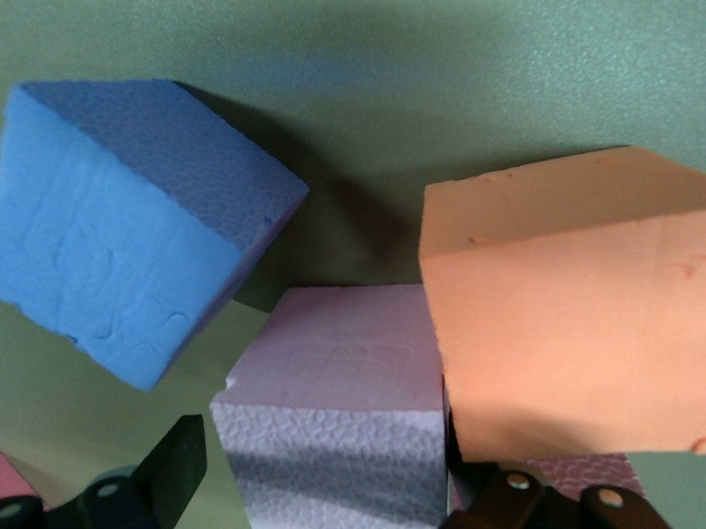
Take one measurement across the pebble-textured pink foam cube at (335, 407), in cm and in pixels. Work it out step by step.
Actual size ≈ 6.0 cm
Edge pixels: (212, 411), (442, 405)
Size in the image = √((442 − 212)² + (411 − 405)²) = 230 px
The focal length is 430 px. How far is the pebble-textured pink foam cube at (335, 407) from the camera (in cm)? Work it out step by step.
Distance from the camera = focal length × actual size / size in the image = 430 × 6.0 / 230 = 11.2 cm
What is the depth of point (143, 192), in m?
0.092
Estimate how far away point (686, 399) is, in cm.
8.8
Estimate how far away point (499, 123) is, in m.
0.127
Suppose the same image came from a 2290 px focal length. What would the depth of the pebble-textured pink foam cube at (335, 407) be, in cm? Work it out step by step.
Distance from the camera = focal length × actual size / size in the image = 2290 × 6.0 / 230 = 59.7 cm
